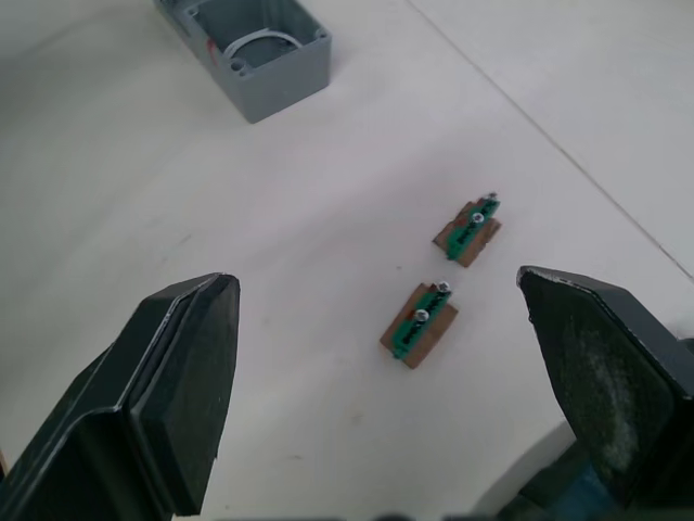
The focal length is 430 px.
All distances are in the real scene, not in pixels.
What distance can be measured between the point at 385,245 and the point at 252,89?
0.441ft

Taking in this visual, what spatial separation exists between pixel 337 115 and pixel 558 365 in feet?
0.873

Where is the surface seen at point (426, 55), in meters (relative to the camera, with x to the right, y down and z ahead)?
(0.065, -0.165, 0.342)

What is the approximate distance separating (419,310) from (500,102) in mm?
193

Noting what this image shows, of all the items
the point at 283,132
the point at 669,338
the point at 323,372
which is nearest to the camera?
the point at 669,338

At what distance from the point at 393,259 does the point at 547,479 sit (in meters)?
0.143

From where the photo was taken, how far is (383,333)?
0.250 metres

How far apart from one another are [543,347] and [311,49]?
25.4 centimetres

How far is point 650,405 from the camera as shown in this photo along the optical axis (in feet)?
0.204

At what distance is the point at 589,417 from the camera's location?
7.6 cm

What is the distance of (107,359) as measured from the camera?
62 mm

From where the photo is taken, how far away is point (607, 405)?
71 mm

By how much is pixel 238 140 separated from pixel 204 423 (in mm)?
263

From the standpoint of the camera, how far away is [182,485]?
6.5cm

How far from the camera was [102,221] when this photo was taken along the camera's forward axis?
0.898 ft

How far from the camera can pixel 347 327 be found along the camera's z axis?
252 millimetres

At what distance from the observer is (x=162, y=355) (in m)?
0.064

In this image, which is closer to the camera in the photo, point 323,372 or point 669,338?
point 669,338

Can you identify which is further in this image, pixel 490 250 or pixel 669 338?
pixel 490 250

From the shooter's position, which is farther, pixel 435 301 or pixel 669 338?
pixel 435 301

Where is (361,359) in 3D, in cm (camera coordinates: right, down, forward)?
(0.8, 5.8, 24.4)

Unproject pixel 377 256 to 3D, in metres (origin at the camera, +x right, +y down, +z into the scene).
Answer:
(0.019, -0.001, 0.270)

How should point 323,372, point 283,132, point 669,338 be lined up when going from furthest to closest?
point 283,132 > point 323,372 > point 669,338
